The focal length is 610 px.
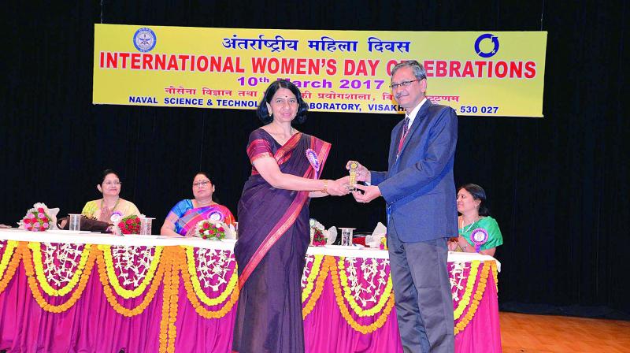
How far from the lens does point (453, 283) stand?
3135 millimetres

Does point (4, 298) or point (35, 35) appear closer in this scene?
point (4, 298)

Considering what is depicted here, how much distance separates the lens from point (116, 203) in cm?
466

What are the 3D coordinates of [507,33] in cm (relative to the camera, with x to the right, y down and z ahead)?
(175, -130, 552)

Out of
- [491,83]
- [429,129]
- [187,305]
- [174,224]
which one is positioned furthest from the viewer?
[491,83]

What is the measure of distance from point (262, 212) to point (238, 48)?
3.61m

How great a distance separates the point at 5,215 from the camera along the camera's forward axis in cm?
657

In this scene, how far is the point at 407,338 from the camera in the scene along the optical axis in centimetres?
260

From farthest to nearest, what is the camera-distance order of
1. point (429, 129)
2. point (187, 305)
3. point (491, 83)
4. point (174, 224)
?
point (491, 83) > point (174, 224) > point (187, 305) > point (429, 129)

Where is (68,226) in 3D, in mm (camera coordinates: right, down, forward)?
(-1609, 327, 3959)

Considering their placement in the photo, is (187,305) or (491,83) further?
(491,83)

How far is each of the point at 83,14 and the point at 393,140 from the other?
484 centimetres

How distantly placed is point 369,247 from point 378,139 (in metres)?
2.74

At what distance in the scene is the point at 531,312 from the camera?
612 cm

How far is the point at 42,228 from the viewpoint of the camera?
3566mm

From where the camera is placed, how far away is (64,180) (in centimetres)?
650

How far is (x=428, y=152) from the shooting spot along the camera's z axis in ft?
8.31

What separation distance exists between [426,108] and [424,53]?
313 centimetres

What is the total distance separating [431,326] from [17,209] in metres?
5.50

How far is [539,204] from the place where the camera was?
603cm

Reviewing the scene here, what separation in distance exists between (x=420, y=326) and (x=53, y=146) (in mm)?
5172

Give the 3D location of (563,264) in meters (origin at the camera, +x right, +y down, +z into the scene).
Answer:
(2.47, 0.87, 6.02)

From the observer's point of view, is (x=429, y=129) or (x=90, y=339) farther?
(x=90, y=339)
